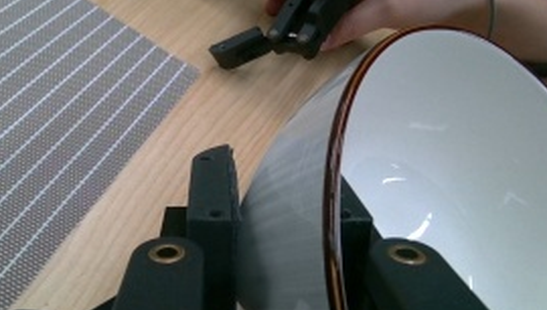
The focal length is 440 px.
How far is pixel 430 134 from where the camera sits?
7.27 inches

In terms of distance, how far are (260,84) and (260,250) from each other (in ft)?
0.849

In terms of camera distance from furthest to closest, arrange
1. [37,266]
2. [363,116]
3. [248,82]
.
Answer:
1. [248,82]
2. [37,266]
3. [363,116]

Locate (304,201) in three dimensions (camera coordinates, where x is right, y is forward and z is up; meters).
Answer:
(0.005, 0.082, -0.009)

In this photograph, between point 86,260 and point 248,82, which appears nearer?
point 86,260

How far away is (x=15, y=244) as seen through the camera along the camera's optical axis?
0.202 meters

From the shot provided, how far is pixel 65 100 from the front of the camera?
25.6 centimetres

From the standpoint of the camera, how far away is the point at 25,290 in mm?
195

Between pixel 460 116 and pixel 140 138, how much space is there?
0.176 metres

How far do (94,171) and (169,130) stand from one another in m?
0.057

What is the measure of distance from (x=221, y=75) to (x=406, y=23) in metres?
0.142

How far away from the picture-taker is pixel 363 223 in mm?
83

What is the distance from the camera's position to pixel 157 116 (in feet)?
0.916

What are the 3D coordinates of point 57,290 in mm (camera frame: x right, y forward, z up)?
(-105, 202, -66)

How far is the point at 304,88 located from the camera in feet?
1.167

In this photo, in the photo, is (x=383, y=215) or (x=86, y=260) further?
(x=86, y=260)

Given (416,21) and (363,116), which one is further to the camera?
(416,21)

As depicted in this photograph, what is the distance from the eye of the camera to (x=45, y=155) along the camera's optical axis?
0.232 meters

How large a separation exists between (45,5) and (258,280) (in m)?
0.281

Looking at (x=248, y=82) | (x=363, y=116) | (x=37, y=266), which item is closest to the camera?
(x=363, y=116)

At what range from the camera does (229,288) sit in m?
0.084

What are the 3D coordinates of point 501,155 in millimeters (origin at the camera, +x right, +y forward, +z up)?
(90, 187, 0)

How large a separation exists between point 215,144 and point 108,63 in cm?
9.0
